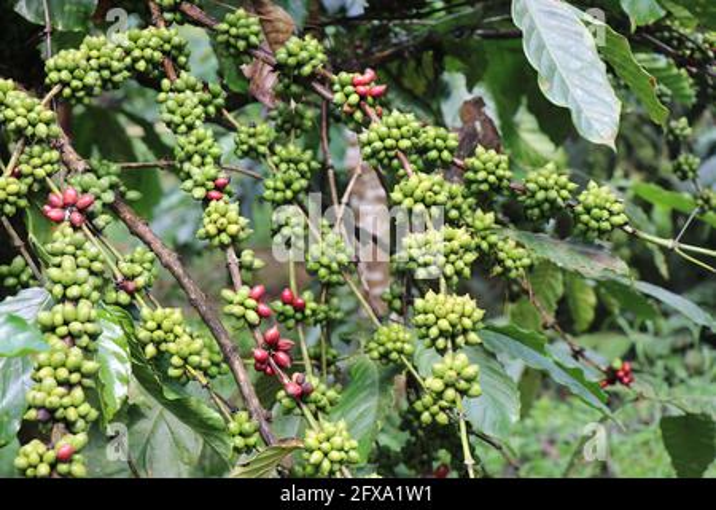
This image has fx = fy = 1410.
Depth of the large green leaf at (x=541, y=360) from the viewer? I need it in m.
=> The camera is 1.200 m from the large green leaf at (x=541, y=360).
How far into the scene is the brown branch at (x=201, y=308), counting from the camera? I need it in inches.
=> I'd say 42.0 in.
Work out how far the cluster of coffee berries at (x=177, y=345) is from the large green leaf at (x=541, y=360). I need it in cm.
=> Looks like 32.9 cm.
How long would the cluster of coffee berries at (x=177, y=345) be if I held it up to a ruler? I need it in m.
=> It's about 0.074 m long.
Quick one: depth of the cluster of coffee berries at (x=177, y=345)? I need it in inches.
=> The cluster of coffee berries at (x=177, y=345) sits about 41.2 in away.
